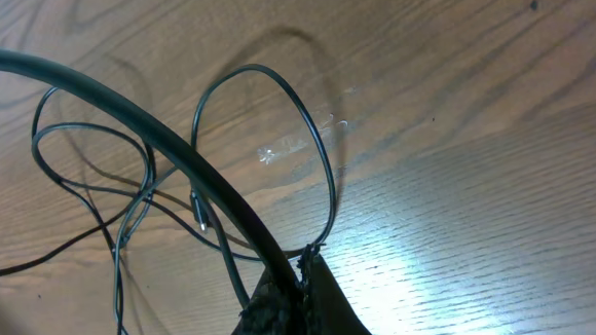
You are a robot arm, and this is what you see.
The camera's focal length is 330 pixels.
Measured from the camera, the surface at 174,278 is 36 cm away.
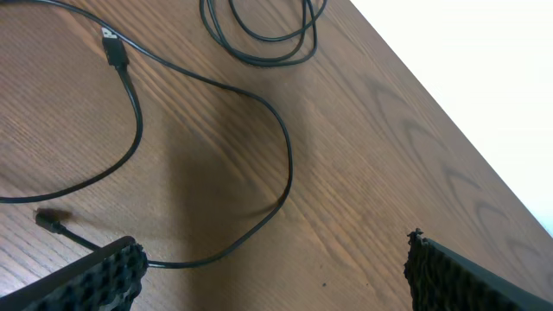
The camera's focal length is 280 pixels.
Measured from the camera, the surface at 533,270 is 53 cm away.
